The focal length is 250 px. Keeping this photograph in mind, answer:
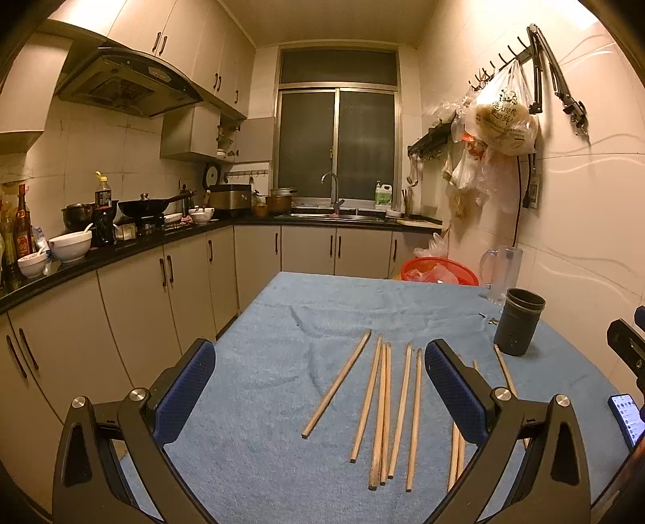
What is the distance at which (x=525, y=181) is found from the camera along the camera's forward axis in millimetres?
590

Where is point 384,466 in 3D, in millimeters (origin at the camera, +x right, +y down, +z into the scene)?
(56, 176, 162)

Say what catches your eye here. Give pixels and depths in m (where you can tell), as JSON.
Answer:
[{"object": "phone", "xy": [627, 417]}, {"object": "cluttered counter", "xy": [81, 258]}, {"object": "table", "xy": [262, 363], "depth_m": 0.309}, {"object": "dark grey cylindrical holder", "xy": [518, 321], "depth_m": 0.300}]

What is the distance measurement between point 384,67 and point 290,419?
2.63 meters

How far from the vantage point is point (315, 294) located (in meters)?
0.56

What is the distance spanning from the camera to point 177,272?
1043 millimetres

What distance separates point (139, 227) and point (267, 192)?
1.31 metres

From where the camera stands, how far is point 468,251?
1087 mm

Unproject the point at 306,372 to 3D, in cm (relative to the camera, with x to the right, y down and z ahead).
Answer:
(-1.9, 13.3, 29.8)

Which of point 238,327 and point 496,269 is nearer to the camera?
point 238,327

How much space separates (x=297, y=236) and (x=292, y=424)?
57.06 inches

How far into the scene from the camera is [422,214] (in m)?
1.85

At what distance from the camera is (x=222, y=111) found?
160.4cm

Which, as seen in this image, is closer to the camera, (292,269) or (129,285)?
(129,285)

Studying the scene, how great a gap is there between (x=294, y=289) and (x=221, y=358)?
29.0 cm

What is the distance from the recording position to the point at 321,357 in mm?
331

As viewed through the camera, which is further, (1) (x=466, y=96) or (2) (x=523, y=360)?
(1) (x=466, y=96)

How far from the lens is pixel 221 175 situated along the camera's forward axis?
2039mm
